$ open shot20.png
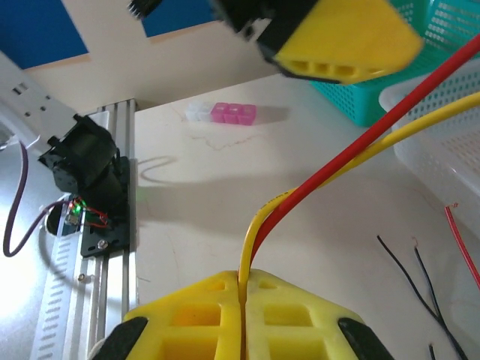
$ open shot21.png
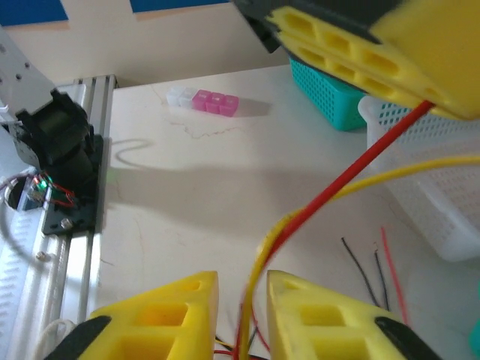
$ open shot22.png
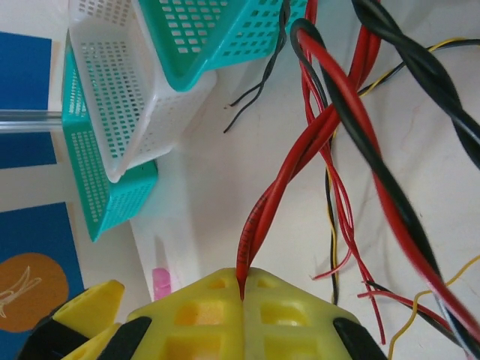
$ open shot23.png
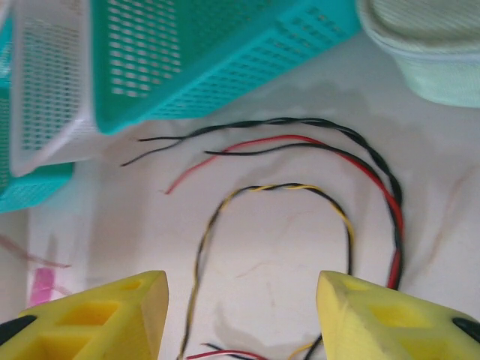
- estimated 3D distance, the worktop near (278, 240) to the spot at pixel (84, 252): 38.6 centimeters
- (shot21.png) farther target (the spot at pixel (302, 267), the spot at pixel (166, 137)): The spot at pixel (166, 137)
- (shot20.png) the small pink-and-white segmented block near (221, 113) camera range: 57.6 centimeters
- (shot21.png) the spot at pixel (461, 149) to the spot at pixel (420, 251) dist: 22.7 centimeters
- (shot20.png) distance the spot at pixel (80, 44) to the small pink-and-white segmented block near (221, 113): 32.3 centimeters
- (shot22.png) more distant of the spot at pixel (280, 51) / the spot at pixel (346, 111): The spot at pixel (280, 51)
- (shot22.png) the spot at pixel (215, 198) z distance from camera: 42.8 centimeters
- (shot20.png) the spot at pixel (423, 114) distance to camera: 44.7 centimeters
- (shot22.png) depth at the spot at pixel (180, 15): 29.3 centimeters
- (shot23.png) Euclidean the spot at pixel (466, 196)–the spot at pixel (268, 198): 14.3 centimeters
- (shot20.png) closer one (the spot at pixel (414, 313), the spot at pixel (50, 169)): The spot at pixel (414, 313)
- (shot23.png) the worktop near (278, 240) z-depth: 25.8 centimeters
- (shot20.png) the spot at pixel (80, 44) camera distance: 59.2 centimeters
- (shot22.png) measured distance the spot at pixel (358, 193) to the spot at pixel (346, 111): 19.8 centimeters
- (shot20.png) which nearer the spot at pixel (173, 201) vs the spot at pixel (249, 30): The spot at pixel (249, 30)
